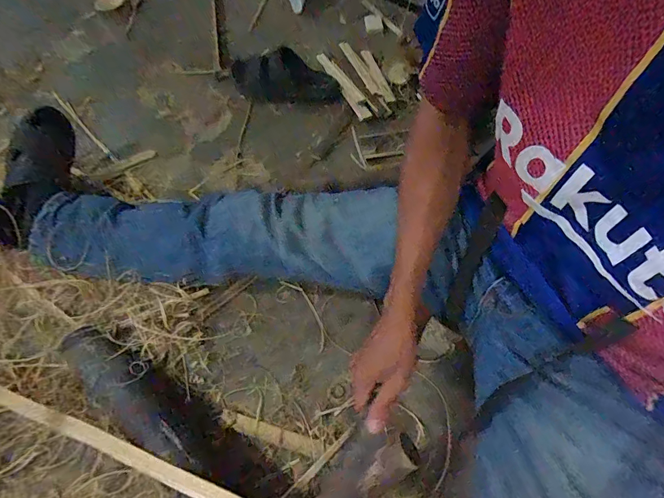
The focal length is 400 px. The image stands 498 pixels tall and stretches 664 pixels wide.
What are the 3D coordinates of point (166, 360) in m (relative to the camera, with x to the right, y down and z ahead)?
(-0.255, 0.174, 0.651)

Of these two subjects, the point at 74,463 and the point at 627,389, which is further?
the point at 74,463

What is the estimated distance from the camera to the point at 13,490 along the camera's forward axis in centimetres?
59.9

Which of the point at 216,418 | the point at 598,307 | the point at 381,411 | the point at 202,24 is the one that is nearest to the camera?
the point at 598,307

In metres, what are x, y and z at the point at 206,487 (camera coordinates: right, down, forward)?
(-0.143, 0.276, 0.478)

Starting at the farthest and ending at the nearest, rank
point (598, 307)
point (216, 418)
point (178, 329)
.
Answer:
point (178, 329)
point (216, 418)
point (598, 307)

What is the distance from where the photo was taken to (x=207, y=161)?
877 millimetres

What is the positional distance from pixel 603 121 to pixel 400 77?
2.393 ft

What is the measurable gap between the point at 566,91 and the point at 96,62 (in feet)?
3.932

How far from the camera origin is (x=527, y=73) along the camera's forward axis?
0.256 metres

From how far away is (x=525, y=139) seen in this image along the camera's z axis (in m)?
0.286

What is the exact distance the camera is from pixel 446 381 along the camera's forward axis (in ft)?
1.923

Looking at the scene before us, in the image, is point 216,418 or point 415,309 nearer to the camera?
point 415,309

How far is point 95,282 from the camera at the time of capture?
0.736 meters

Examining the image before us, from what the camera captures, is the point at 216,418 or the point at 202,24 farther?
the point at 202,24

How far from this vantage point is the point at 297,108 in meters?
0.970

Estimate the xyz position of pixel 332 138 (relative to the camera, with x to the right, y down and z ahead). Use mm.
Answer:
(3, -238, 866)

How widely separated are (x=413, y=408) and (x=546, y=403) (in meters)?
0.235

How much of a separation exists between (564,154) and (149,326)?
633mm

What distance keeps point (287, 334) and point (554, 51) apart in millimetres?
545

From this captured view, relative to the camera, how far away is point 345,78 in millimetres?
1004

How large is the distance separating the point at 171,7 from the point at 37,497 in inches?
33.51

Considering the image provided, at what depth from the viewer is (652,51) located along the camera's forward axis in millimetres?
185
